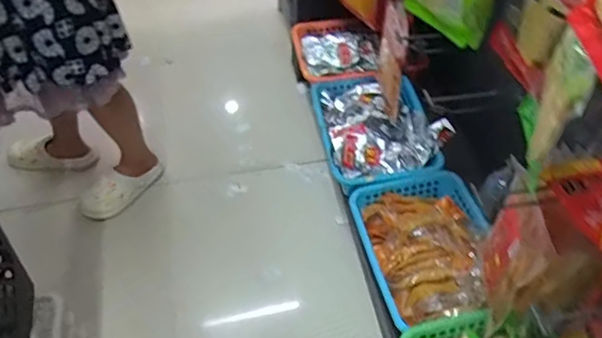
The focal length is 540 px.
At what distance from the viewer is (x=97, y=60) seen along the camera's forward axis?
1119mm

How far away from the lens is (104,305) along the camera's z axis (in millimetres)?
1761

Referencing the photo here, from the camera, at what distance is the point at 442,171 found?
51.27 inches

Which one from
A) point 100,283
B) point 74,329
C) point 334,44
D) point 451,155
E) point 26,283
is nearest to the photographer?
point 26,283

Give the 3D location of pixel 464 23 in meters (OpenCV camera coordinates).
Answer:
(0.264, -0.235, 0.867)

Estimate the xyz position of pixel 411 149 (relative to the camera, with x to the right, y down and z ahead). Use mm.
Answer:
(278, -49, 1353)

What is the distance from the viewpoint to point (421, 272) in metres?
1.141

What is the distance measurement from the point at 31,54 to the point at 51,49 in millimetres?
38

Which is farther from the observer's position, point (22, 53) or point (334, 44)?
point (334, 44)

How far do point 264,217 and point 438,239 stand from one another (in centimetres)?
60.2

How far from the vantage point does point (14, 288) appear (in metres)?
0.978

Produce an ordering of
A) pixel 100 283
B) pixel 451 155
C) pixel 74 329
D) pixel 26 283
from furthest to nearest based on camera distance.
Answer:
pixel 100 283 → pixel 451 155 → pixel 74 329 → pixel 26 283

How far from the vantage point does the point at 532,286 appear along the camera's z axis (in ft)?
2.739

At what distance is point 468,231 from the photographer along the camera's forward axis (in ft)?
3.900

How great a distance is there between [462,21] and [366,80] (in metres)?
0.606

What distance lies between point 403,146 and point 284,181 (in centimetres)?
37.4

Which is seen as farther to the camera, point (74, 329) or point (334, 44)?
point (334, 44)

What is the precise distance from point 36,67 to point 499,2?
2.908 feet

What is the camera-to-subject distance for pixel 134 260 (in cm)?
169.0

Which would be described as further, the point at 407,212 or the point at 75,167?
the point at 75,167

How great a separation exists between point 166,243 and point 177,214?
0.431 feet

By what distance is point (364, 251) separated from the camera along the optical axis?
1236mm

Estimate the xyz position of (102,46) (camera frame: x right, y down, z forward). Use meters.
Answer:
(-0.399, -0.247, 1.100)
